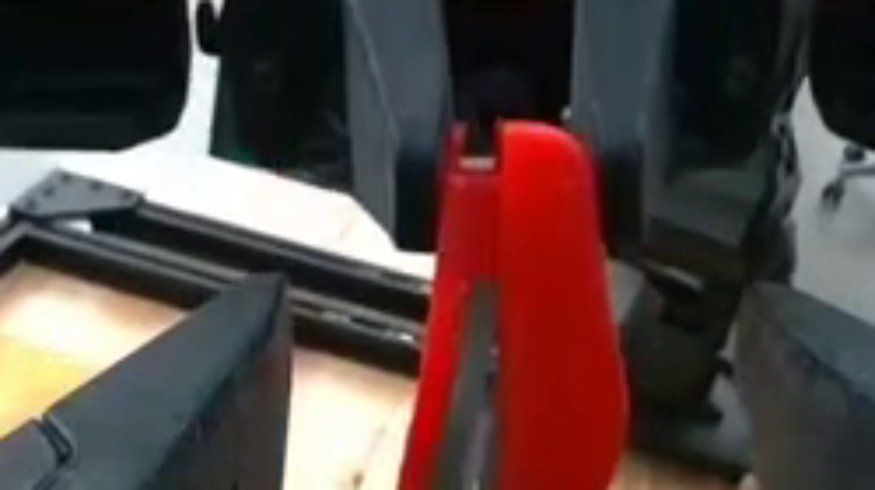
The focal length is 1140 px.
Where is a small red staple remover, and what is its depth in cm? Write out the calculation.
Location: (512, 446)
Edge pixels: (424, 333), (621, 364)
Apparent span = sqrt((621 - 424)^2 + (364 - 333)^2) = 199 px
Actual span: about 1.9 cm
Distance from the camera = focal length * actual span / apparent span = 1140 * 1.9 / 199 = 10.9 cm
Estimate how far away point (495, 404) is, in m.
0.110
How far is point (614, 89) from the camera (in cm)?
11.7
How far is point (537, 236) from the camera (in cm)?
10.7
